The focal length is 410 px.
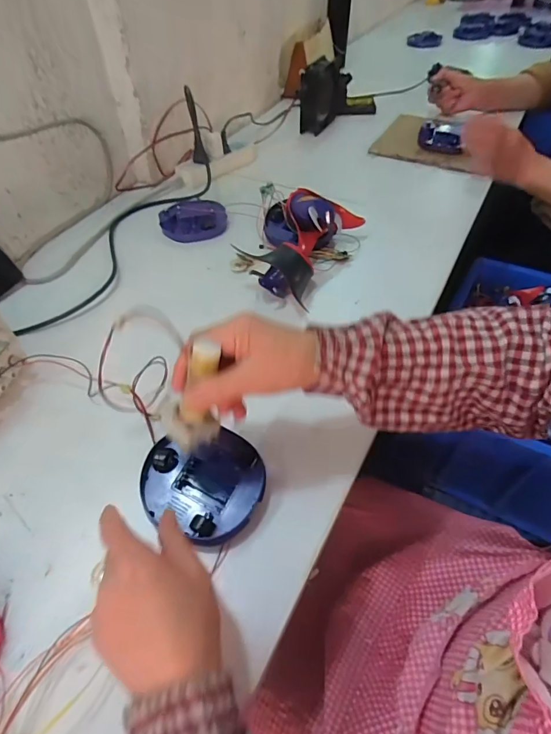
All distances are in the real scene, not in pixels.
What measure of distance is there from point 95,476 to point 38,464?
0.061 m

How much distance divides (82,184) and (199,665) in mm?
713

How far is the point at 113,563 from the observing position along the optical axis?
0.257 metres

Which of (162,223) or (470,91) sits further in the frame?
(470,91)

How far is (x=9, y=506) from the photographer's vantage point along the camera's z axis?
0.378 metres

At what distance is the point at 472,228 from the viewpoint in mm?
819

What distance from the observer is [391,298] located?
88.8 cm

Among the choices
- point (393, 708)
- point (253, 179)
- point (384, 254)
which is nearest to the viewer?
point (393, 708)

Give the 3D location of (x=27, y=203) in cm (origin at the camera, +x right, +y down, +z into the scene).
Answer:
(-37.8, -24.9, 61.7)

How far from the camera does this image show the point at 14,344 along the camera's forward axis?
46.9 centimetres

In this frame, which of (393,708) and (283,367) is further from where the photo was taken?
(393,708)

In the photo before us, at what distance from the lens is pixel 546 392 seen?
315 millimetres

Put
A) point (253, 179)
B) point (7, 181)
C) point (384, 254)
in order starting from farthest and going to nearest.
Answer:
point (384, 254), point (253, 179), point (7, 181)

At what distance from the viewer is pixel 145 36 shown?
831 millimetres

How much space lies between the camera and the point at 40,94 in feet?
1.890

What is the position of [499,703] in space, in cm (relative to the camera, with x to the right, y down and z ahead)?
(15.8, 23.9, 29.7)

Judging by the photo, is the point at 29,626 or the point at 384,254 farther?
the point at 384,254

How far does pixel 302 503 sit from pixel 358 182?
64.8 centimetres

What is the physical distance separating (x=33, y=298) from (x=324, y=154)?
0.579 m

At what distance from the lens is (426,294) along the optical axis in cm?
87.4

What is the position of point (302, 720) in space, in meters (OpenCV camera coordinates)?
(0.027, 0.367, 0.423)

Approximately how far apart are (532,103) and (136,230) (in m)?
0.930

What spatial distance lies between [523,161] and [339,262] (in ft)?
1.436
